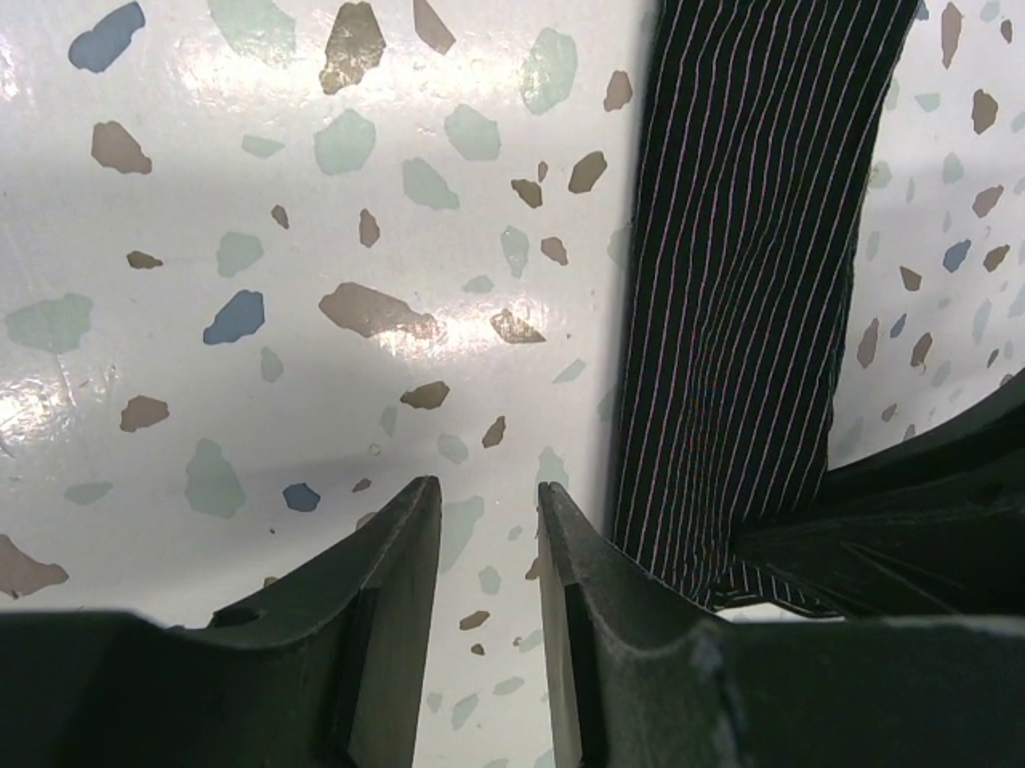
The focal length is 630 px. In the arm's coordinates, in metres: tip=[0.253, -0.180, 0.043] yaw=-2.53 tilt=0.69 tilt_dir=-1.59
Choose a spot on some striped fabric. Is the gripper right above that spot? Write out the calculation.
Striped fabric: pixel (766, 88)
Where the gripper would land: (440, 444)
Error right in the picture: about 0.105 m
Error up in the picture: about 0.099 m
Picture right, in the arm's axes = (cos(yaw), sin(yaw)) = (cos(-2.53), sin(-2.53)) = (-0.819, -0.574)
Picture up, in the arm's axes = (-sin(yaw), cos(yaw)) = (0.574, -0.819)
Move = error right * picture right + error up * picture up = 0.105 * (-0.819, -0.574) + 0.099 * (0.574, -0.819) = (-0.029, -0.141) m
Goal = tip + move = (0.253, -0.180) + (-0.029, -0.141) = (0.224, -0.321) m
Distance to move = sqrt((-0.029)^2 + (-0.141)^2) = 0.144 m
Lined up (within 0.02 m)? 0.144 >= 0.02, so no
